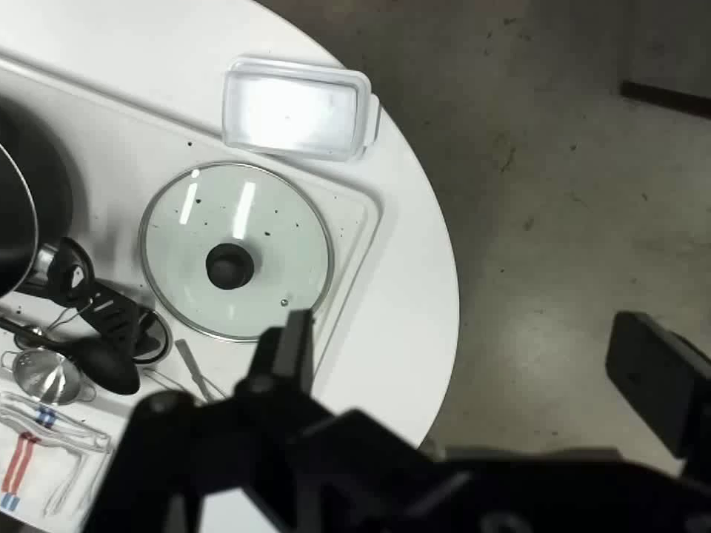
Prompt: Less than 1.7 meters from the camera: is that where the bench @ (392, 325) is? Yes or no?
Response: yes

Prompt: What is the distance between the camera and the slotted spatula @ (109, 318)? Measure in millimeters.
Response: approximately 716 millimeters

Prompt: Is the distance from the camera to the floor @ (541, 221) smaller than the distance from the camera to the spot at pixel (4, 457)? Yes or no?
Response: no

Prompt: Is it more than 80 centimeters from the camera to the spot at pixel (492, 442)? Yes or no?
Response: yes

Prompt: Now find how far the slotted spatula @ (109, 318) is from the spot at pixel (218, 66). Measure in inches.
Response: approximately 14.0 inches

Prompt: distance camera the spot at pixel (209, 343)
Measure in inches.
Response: approximately 29.3 inches

